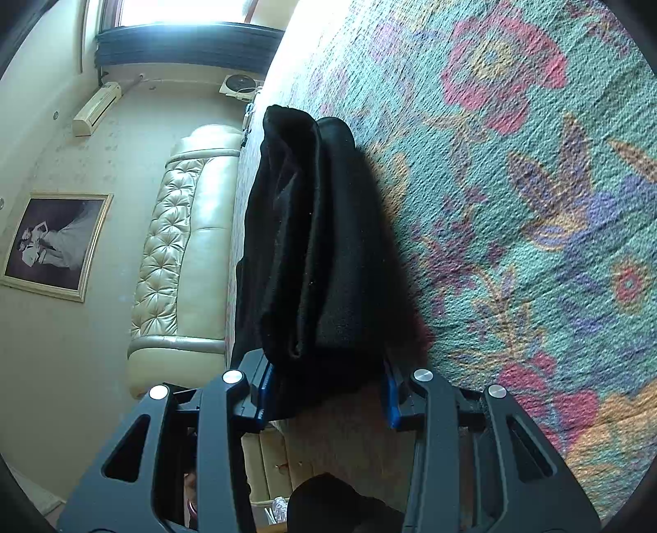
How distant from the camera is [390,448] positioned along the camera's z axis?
0.124 meters

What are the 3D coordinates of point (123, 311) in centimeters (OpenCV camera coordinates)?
(-134.7, 30.1, 124.5)

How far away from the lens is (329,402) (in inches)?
7.78

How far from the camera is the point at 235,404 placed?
6.9 centimetres

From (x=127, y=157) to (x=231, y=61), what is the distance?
63.35 inches

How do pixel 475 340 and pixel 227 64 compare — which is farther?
pixel 227 64

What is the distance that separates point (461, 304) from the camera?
0.100m

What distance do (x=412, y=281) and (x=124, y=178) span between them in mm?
2360

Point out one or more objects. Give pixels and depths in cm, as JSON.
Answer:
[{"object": "cream tufted headboard", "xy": [181, 254], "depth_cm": 128.4}, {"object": "pants", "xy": [312, 246], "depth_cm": 11.1}, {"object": "bedspread", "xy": [534, 205], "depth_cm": 6.9}]

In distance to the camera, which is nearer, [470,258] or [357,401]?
[470,258]

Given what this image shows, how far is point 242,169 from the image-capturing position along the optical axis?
1.358m

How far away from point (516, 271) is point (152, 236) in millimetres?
1720

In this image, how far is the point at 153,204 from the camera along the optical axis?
1.566 meters

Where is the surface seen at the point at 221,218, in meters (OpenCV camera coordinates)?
(-0.640, -0.282, 1.405)

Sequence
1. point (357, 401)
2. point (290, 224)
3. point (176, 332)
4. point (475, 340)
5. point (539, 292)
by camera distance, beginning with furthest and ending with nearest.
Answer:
point (176, 332), point (357, 401), point (290, 224), point (475, 340), point (539, 292)

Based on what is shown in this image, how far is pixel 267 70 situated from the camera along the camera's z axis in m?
2.257

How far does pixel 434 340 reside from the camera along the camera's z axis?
0.369 feet

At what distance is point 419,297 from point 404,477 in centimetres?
11.1
